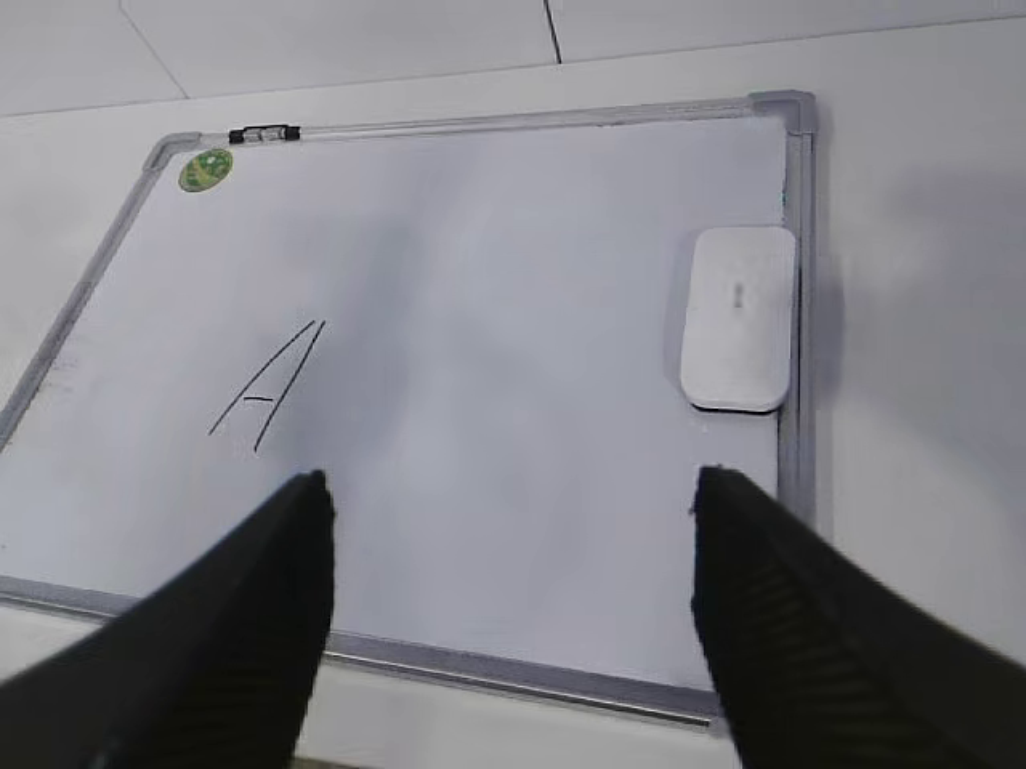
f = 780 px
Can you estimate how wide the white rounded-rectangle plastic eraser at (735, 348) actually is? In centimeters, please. Around 6.1 centimeters, I'd say.
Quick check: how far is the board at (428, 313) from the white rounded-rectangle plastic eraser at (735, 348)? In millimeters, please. Roughly 224 millimeters.
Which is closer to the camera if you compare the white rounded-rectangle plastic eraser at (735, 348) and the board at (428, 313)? Looks like the white rounded-rectangle plastic eraser.
